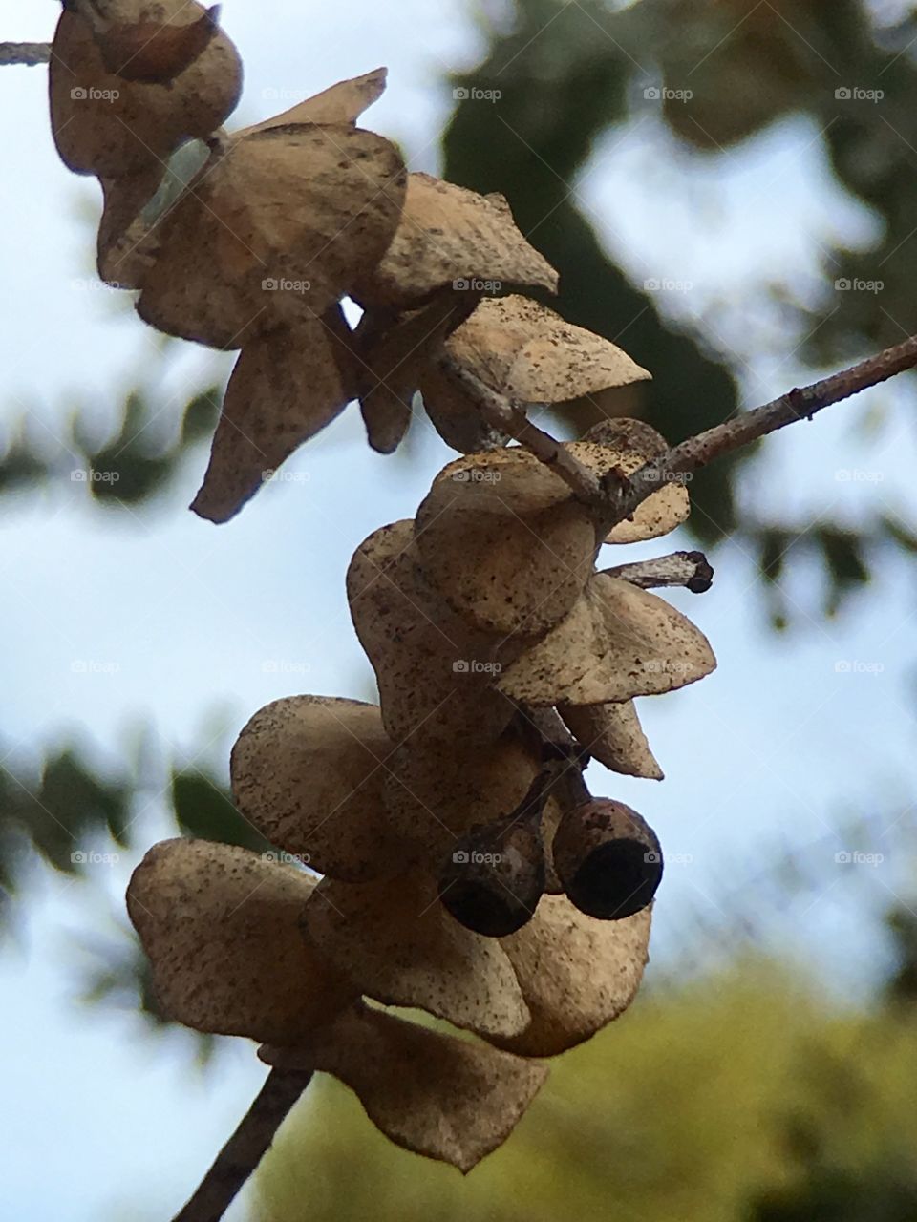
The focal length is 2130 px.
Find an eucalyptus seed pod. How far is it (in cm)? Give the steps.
Pixel: (501, 865)
Opposite edges: (467, 928), (557, 760)
Span in the image = √((557 − 467)² + (928 − 760)²) = 191 px
Actual span ≈ 1.4 cm
Depth = focal length × actual span ÷ span in the image = 2130 × 1.4 ÷ 191 = 15.6 cm
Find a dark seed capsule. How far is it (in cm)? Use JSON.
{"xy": [607, 859], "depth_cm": 15.7}
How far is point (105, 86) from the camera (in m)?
0.163
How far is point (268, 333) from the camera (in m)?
0.161
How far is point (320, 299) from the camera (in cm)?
16.1
